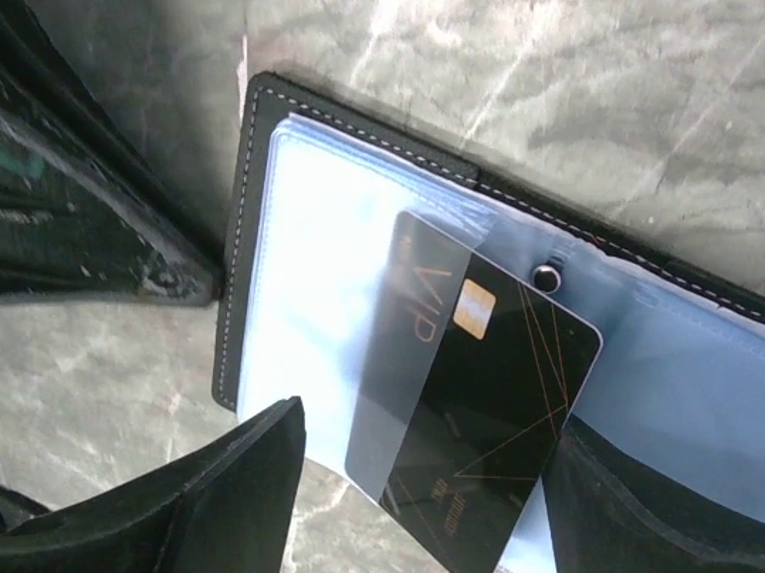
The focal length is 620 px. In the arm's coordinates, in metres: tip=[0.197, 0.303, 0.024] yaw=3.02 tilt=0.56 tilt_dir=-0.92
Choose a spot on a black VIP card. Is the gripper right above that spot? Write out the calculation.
Black VIP card: pixel (483, 353)
Where the gripper would land: (423, 407)
Offset right in the picture ≈ 0.015 m
Offset up in the picture ≈ 0.018 m
Picture right, in the arm's axes = (cos(yaw), sin(yaw)) = (cos(3.02), sin(3.02)) = (-0.993, 0.121)
Picture up, in the arm's axes = (-sin(yaw), cos(yaw)) = (-0.121, -0.993)
Move = offset right × picture right + offset up × picture up = 0.015 × (-0.993, 0.121) + 0.018 × (-0.121, -0.993) = (-0.017, -0.016) m
New position = tip + move = (0.197, 0.303) + (-0.017, -0.016) = (0.180, 0.287) m
Distance to move = √((-0.017)² + (-0.016)²) = 0.023 m
Lined up (within 0.02 m)? 0.023 ≥ 0.02, so no
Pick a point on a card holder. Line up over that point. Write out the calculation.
Card holder: pixel (764, 409)
Where the gripper would land: (423, 407)
Offset right in the picture ≈ 0.073 m
Offset up in the picture ≈ 0.014 m
Picture right, in the arm's axes = (cos(yaw), sin(yaw)) = (cos(3.02), sin(3.02)) = (-0.993, 0.121)
Picture up, in the arm's axes = (-sin(yaw), cos(yaw)) = (-0.121, -0.993)
Move = offset right × picture right + offset up × picture up = 0.073 × (-0.993, 0.121) + 0.014 × (-0.121, -0.993) = (-0.074, -0.005) m
New position = tip + move = (0.197, 0.303) + (-0.074, -0.005) = (0.123, 0.298) m
Distance to move = √((-0.074)² + (-0.005)²) = 0.074 m
Lined up before the move (within 0.02 m)? 0.074 ≥ 0.02, so no
